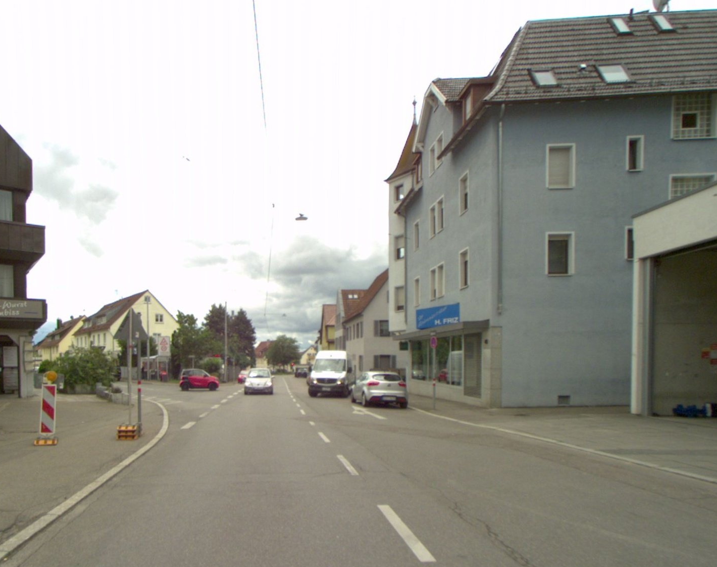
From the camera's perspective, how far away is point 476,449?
9.75 metres

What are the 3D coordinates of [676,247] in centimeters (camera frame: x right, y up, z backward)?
(789, 66, -1453)

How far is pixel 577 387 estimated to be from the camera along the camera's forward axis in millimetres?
18018

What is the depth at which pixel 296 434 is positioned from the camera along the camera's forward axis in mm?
10969

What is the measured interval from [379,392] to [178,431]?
28.6 feet

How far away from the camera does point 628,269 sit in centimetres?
1899

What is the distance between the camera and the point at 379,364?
1675 inches

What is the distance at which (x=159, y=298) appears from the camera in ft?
202

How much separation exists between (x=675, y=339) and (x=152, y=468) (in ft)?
49.0

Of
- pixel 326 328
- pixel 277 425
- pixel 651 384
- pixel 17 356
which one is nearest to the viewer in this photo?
pixel 277 425

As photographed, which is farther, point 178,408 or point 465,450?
point 178,408

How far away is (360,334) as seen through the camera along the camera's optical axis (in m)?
46.1

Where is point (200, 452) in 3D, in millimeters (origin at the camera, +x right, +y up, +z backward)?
(-3182, -3369, -8441)

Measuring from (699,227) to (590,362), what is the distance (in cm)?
592

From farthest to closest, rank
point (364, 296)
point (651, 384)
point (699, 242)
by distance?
point (364, 296) → point (651, 384) → point (699, 242)

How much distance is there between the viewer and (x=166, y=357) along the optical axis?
49995 millimetres

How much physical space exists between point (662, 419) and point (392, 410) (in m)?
8.02

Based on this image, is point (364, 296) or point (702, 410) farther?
point (364, 296)

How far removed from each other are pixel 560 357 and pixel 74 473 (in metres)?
16.5

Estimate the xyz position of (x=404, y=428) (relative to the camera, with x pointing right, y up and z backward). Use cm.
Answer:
(117, -399, -1274)

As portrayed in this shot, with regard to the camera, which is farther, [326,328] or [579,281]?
[326,328]

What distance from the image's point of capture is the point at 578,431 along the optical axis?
12.5m

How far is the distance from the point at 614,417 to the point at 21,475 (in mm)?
16732
